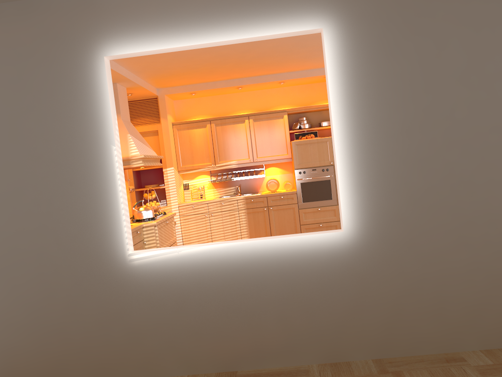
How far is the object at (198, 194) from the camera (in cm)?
698.3
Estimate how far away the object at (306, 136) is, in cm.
663.2
